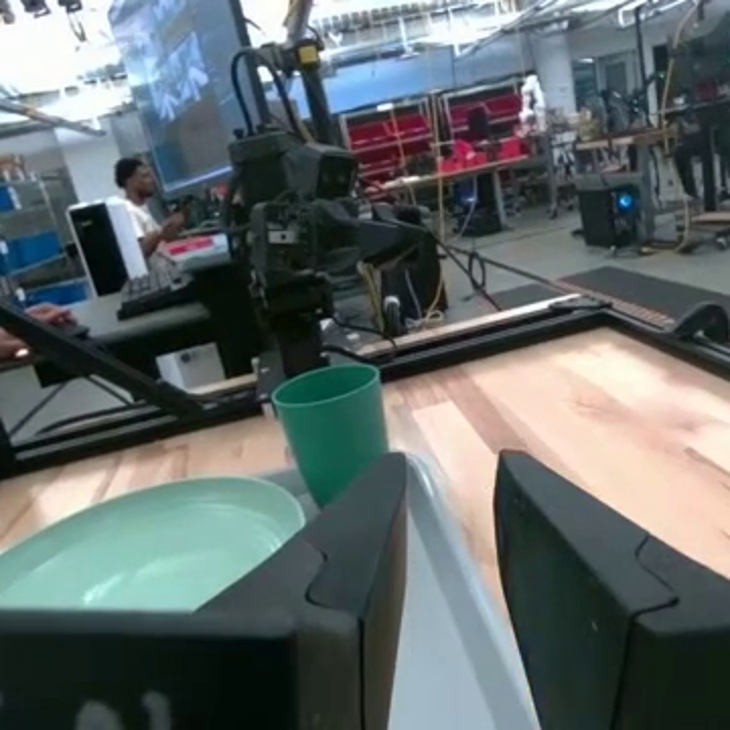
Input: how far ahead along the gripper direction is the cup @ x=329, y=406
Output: around 0.320 m
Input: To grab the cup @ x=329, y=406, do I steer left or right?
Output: left
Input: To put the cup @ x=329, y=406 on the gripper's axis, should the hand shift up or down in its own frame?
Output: down
